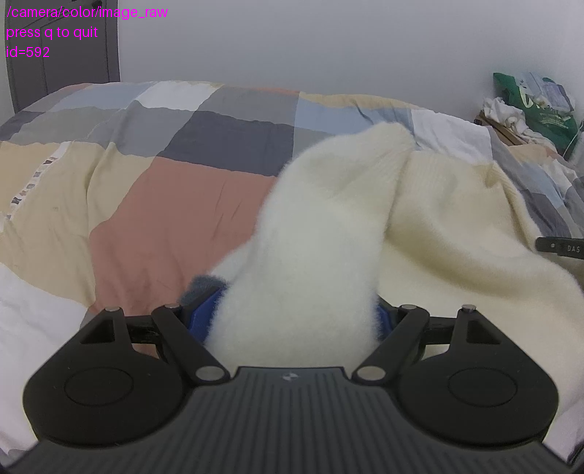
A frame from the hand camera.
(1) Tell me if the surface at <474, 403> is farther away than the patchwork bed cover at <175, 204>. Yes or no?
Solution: no
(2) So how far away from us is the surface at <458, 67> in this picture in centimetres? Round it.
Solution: 83
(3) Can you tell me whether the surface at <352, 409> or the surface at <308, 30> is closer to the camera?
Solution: surface at <352, 409>
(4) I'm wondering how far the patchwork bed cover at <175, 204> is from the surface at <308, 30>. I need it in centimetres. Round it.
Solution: 90
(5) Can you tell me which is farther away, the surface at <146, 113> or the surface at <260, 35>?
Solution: surface at <260, 35>
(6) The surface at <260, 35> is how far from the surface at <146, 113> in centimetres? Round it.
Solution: 66
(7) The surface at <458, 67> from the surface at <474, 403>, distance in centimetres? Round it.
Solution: 125
